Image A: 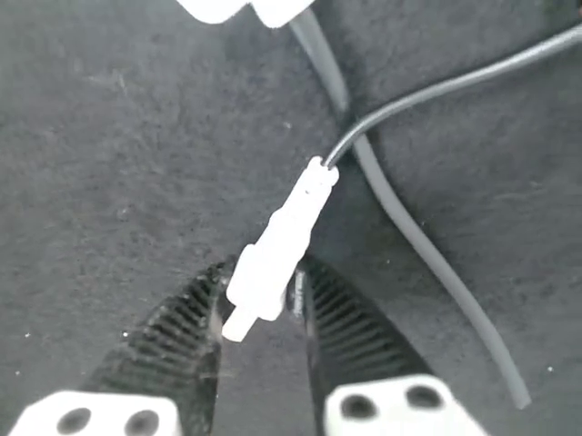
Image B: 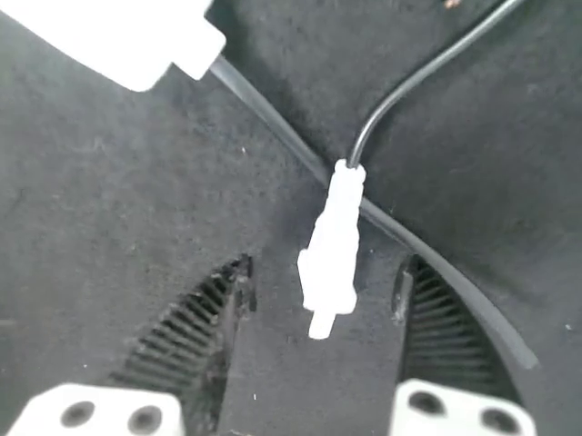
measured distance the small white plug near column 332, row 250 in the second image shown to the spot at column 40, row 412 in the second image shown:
7.6 cm
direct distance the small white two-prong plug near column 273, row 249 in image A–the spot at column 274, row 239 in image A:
0.3 cm
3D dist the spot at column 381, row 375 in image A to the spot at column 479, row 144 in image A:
5.9 cm
